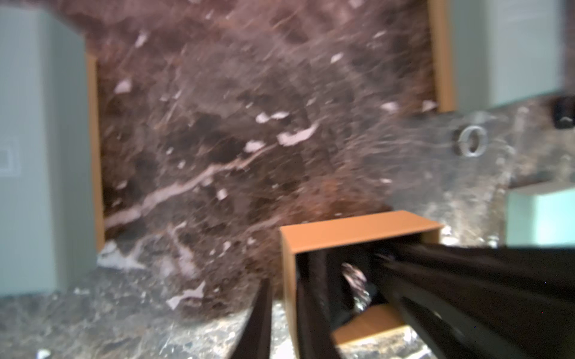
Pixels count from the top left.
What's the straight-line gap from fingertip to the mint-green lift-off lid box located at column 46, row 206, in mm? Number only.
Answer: 89
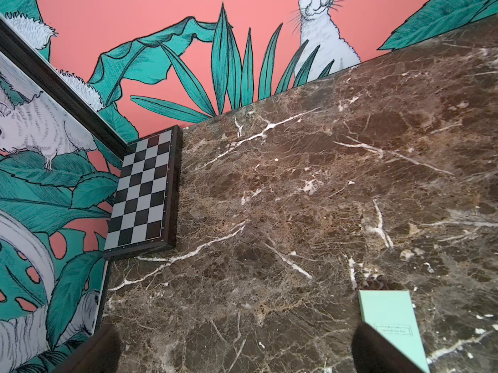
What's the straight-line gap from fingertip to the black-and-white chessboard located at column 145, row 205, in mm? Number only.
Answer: 427
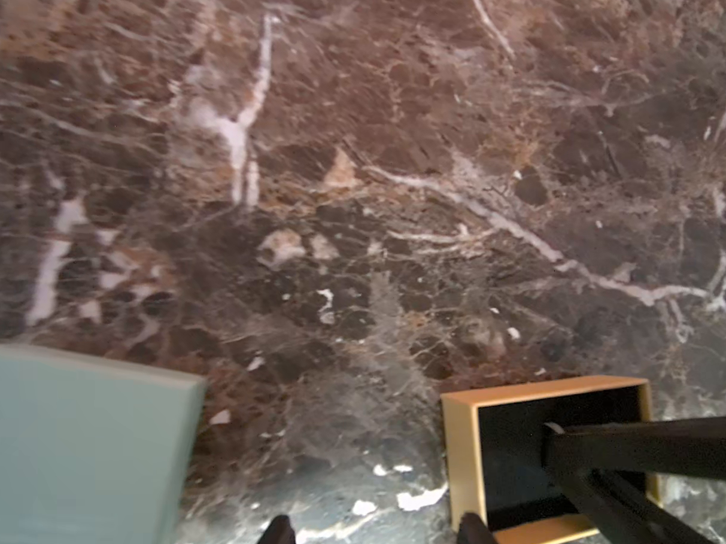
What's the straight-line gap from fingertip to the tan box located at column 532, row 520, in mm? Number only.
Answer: 88
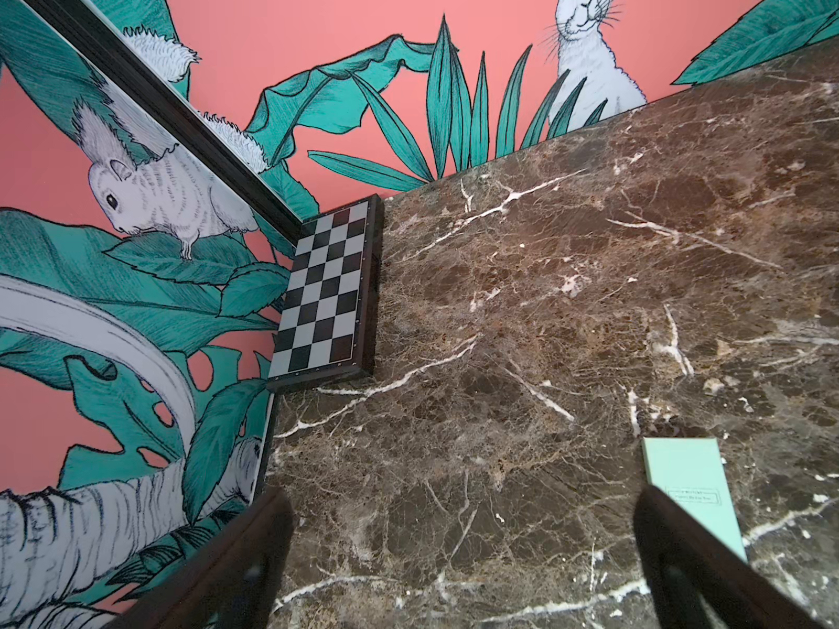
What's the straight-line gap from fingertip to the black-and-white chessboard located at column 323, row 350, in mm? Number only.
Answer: 400
